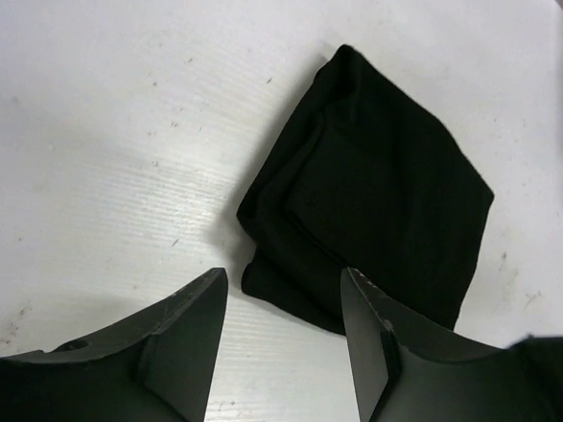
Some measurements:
if the hand moves 2 inches straight ahead, does it still fall short of the black fabric @ (365, 186)
Return a boolean. Answer: true
Does the end effector need a leftward or rightward shift to align with the black fabric @ (365, 186)? Answer: right
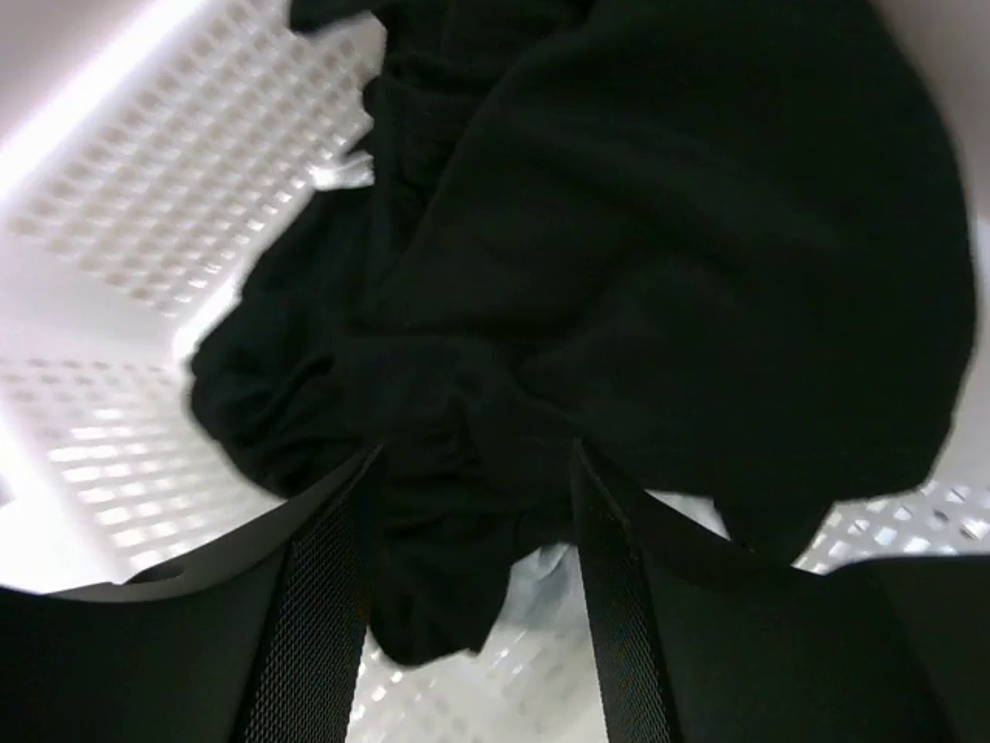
if the hand moves 2 inches straight ahead, does it still fall short of the black fabric @ (655, 231)
Return a boolean. Answer: true
Does the end effector need a leftward or rightward shift to align with the black fabric @ (655, 231)? Answer: right
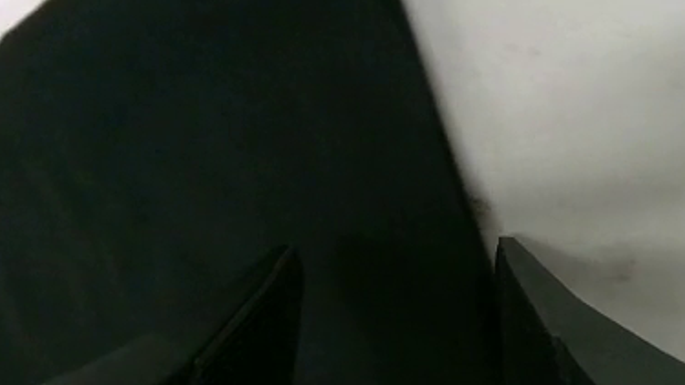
if the hand moves 3 inches straight ahead, does it still fall short of the black fabric @ (212, 101)
Return a boolean. Answer: false
Does the end effector need a leftward or rightward shift to align with the black fabric @ (212, 101)? Answer: left
